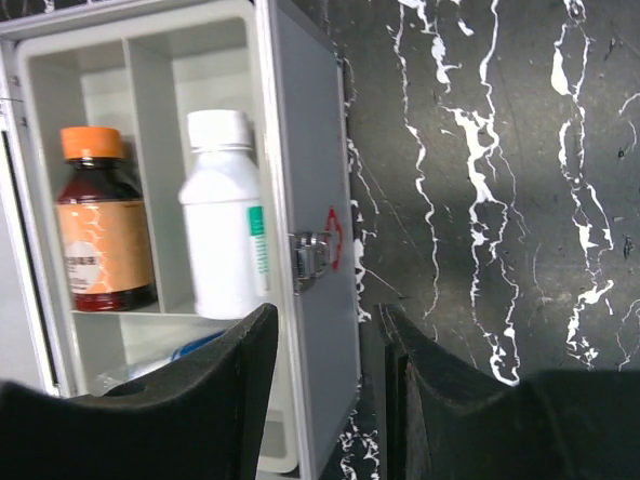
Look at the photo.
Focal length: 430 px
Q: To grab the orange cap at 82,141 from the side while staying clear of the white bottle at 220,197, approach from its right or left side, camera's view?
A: left
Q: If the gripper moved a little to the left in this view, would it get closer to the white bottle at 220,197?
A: yes
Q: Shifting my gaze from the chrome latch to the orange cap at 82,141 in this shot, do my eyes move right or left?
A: left
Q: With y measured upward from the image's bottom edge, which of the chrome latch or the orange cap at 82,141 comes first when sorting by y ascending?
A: the chrome latch
